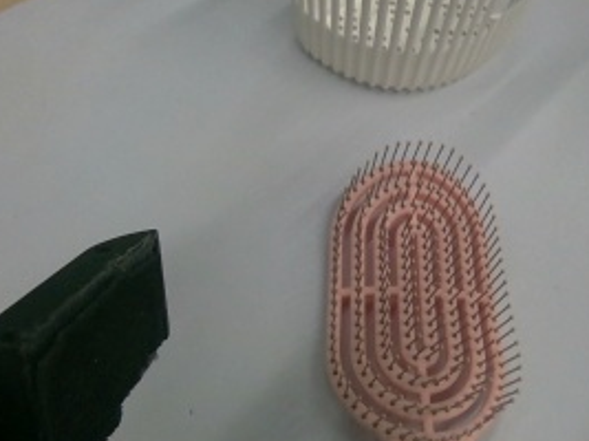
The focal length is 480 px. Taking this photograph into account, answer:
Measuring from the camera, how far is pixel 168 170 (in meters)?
0.241

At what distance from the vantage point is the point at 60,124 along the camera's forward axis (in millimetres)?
257

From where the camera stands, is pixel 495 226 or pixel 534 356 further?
pixel 495 226

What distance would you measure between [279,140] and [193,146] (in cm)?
4.4

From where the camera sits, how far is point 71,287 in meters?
0.072

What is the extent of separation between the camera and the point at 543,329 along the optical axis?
0.195 m

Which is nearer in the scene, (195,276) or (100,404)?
(100,404)

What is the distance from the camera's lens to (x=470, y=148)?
244 mm

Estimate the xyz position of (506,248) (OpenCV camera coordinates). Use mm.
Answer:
(99, 13, 215)

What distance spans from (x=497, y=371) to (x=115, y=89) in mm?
236

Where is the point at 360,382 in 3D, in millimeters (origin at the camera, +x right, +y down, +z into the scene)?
(25, 60, 174)

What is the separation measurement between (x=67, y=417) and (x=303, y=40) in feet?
0.795

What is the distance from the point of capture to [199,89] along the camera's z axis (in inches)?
10.55

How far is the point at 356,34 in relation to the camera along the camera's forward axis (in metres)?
0.236

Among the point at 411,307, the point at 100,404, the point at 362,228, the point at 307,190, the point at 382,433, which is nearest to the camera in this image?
the point at 100,404

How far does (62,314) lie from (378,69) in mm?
217

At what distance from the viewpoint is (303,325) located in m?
0.200

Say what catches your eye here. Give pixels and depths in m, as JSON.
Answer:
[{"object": "hairbrush", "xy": [420, 294], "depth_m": 0.191}]
